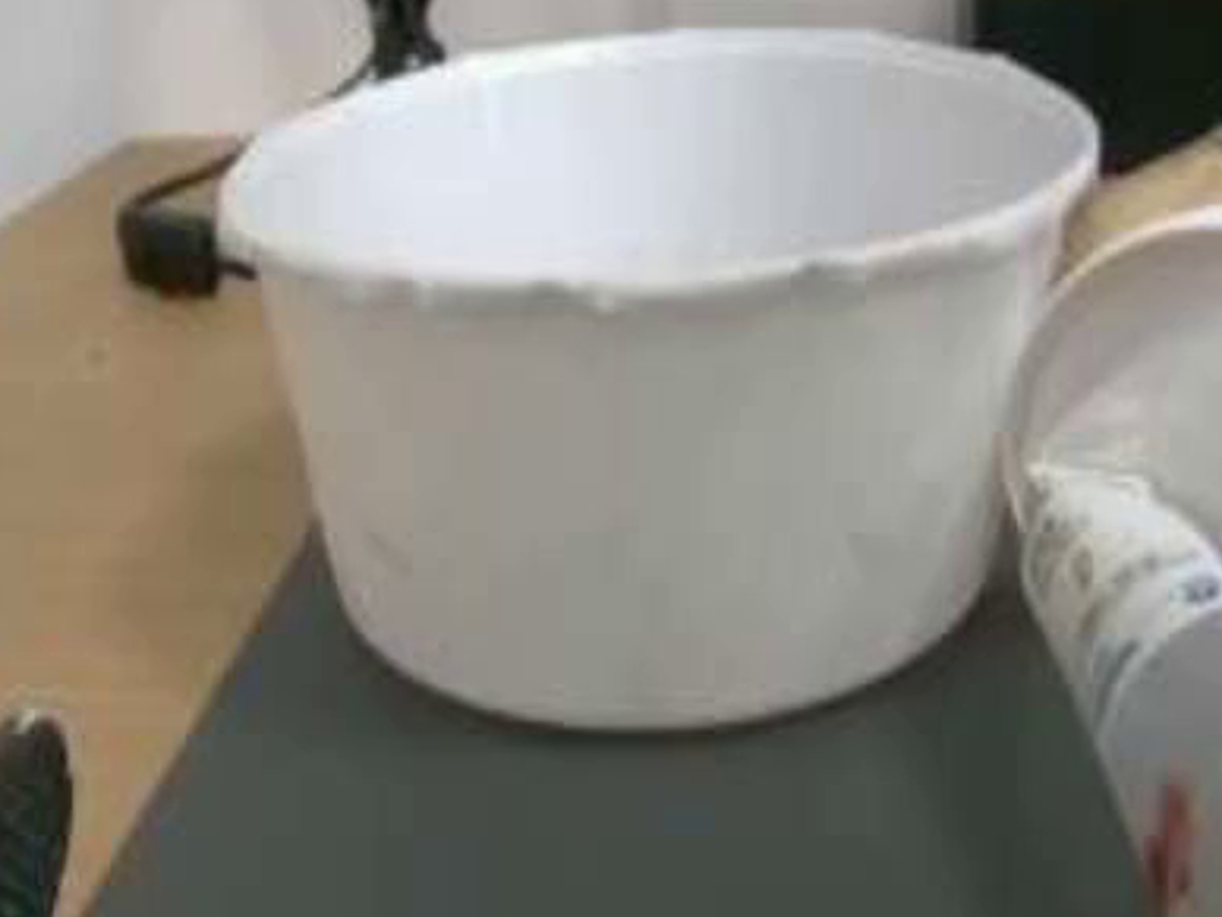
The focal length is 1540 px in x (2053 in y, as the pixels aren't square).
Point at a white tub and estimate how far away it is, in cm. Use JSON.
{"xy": [653, 316], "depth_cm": 30.8}
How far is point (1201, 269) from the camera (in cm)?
33.0
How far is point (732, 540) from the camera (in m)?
0.334
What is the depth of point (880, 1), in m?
0.771
